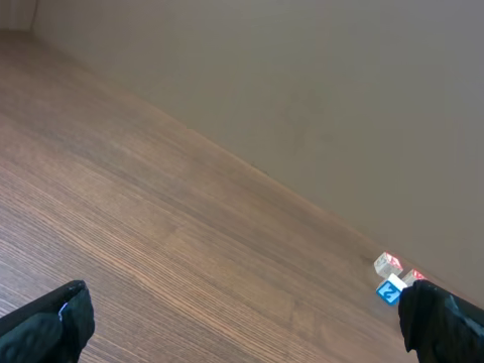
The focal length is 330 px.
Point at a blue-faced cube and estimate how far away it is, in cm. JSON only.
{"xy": [390, 287], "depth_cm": 48.3}
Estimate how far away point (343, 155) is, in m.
0.600
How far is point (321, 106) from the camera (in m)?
0.576
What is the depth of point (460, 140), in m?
0.547
